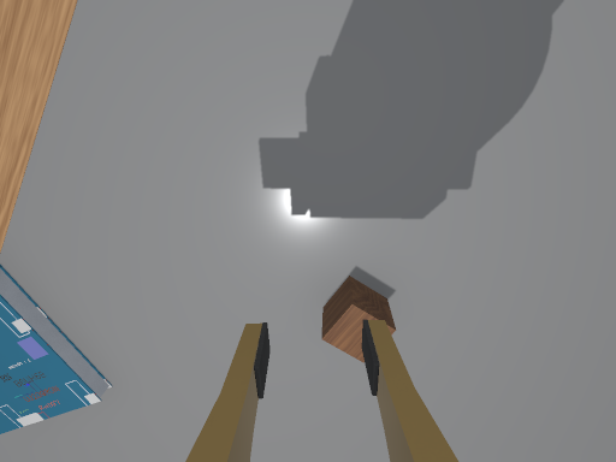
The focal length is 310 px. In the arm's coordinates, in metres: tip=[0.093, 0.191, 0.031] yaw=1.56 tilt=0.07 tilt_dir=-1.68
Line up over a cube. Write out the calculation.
Cube: pixel (350, 315)
Spot straight below the gripper: (321, 241)
Gap right in the picture: about 0.018 m
Gap up in the picture: about -0.036 m
Picture right, in the arm's axes = (cos(yaw), sin(yaw)) = (cos(1.56), sin(1.56)) = (0.011, 1.000)
Picture up, in the arm's axes = (-sin(yaw), cos(yaw)) = (-1.000, 0.011)
Move = gap right * picture right + gap up * picture up = 0.018 * (0.011, 1.000) + (-0.036) * (-1.000, 0.011) = (0.036, 0.018) m
Target = tip + move = (0.093, 0.191) + (0.036, 0.018) = (0.129, 0.209) m
Length of the move = sqrt(0.036^2 + 0.018^2) = 0.040 m
Lined up before moving (within 0.02 m)? 0.040 >= 0.02, so no
